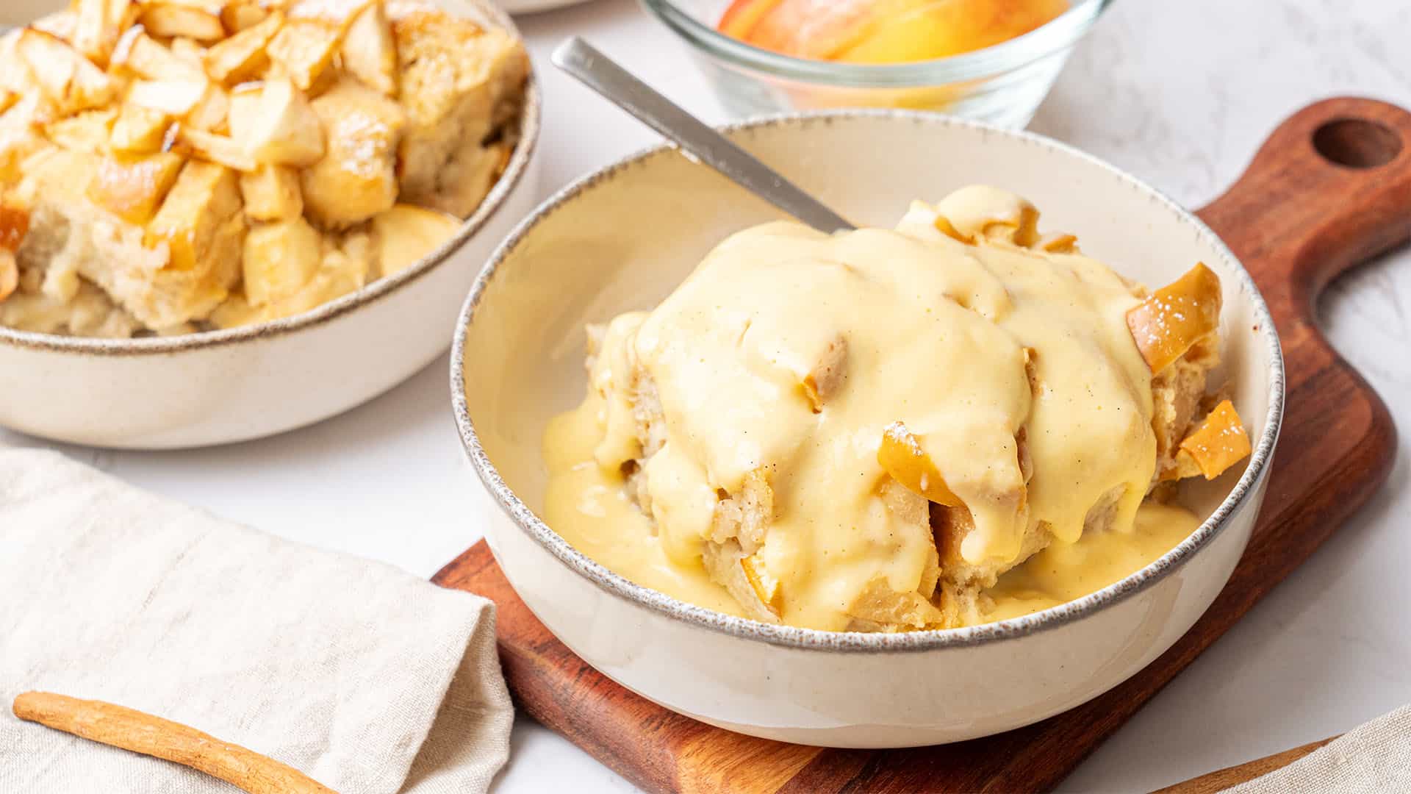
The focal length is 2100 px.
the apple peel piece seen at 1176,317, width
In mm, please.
approx. 13 millimetres

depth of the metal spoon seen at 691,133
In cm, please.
approx. 47.2 centimetres

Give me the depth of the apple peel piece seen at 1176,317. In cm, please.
approx. 41.3 centimetres

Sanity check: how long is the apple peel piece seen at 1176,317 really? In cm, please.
approx. 2.2 centimetres

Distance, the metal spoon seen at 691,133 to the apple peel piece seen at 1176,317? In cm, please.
approx. 12.0 centimetres

